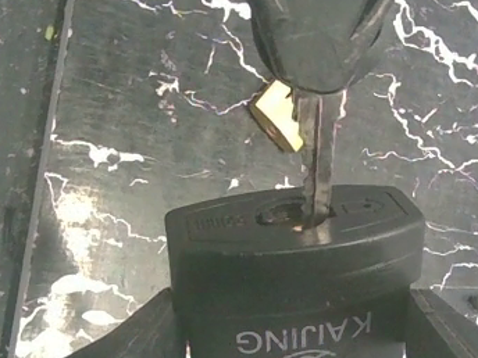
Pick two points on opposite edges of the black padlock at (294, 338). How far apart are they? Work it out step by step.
Physical span ≈ 4.8 cm
Edge pixels: (190, 348), (400, 328)
Span in pixels = √((400 - 190)² + (348 - 328)²) = 211 px
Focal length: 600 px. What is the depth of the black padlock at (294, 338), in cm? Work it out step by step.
Depth = focal length × physical span / span in pixels = 600 × 4.8 / 211 = 13.6 cm
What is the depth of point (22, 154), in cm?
27.5
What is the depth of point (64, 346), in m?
0.281
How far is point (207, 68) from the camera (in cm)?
32.3
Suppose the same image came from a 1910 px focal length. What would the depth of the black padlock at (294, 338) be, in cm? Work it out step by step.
Depth = focal length × physical span / span in pixels = 1910 × 4.8 / 211 = 43.5 cm
